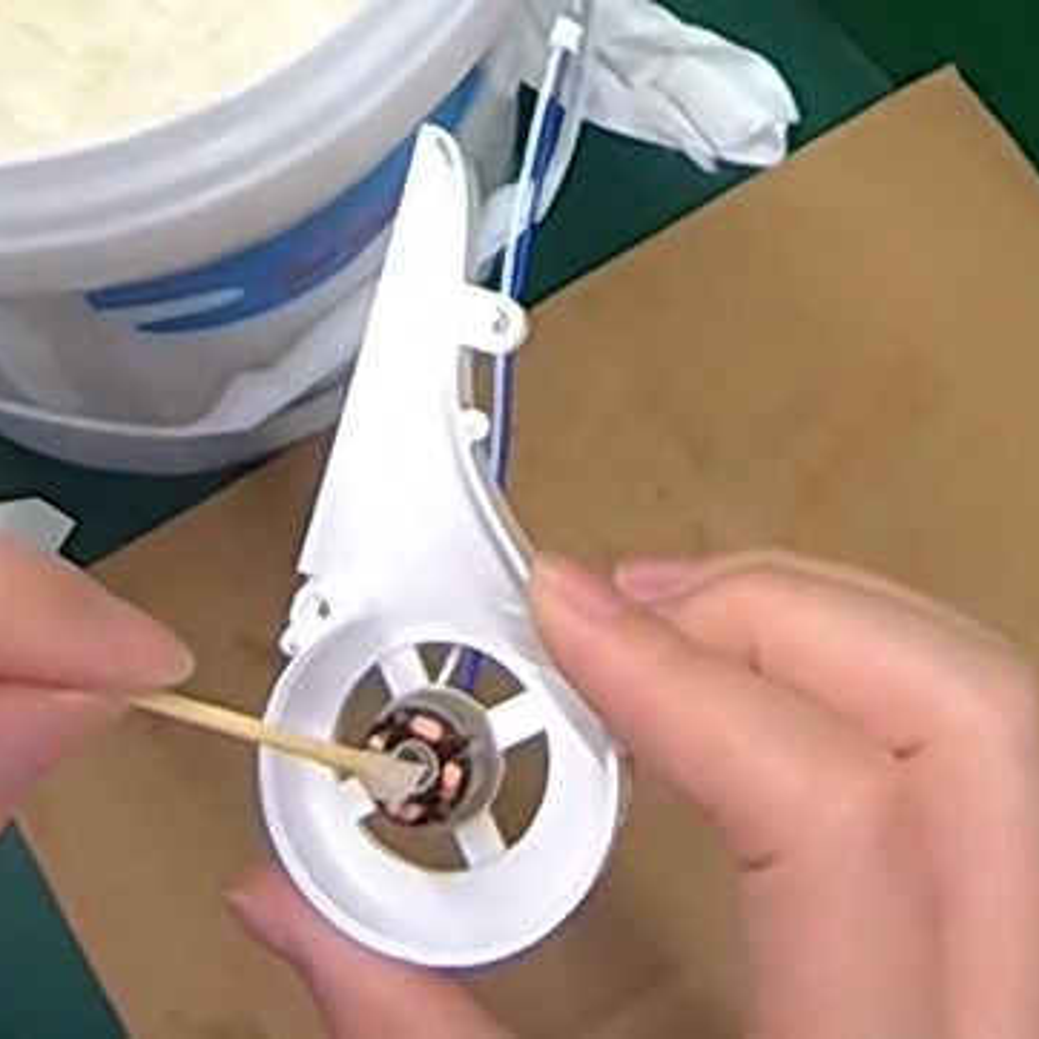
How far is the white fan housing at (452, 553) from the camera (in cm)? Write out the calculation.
Opposite edges: (419, 130), (583, 902)
True size ≈ 9.4 cm
Apparent size = sqrt((583 - 419)^2 + (902 - 130)^2) = 789 px
Focal length ≈ 1630 px
Depth = focal length * true size / apparent size = 1630 * 9.4 / 789 = 19.4 cm
